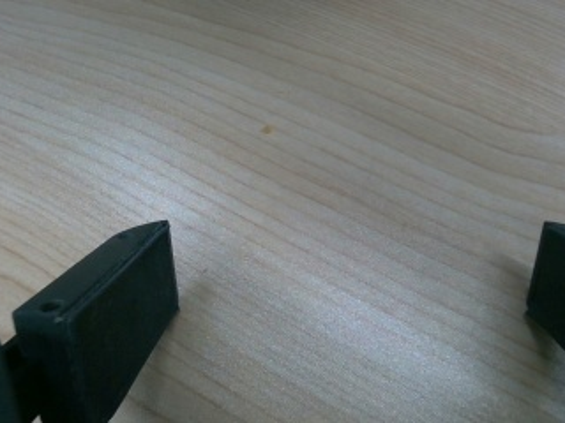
**Please compute the straight-line distance between the spot at column 428, row 349 and the spot at column 548, row 383. (Unit: mm)**
Approx. 29mm.

**Please compute the straight-line distance between the spot at column 477, row 316 and the spot at column 509, row 305. (Unit: mm)**
Approx. 9mm.

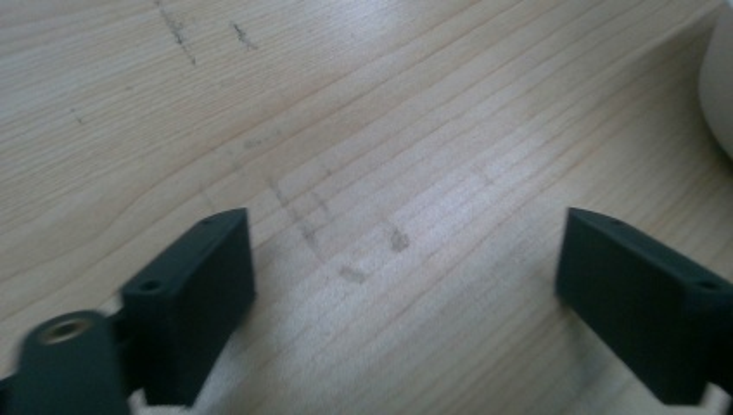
**Please compute the straight-line distance between the spot at column 401, row 350 and the spot at column 526, row 158. (Unit: mm)**
Approx. 79mm.

**Please compute the straight-line distance between the spot at column 472, row 92 and the spot at column 595, row 87. (Unit: mm)**
Approx. 50mm.

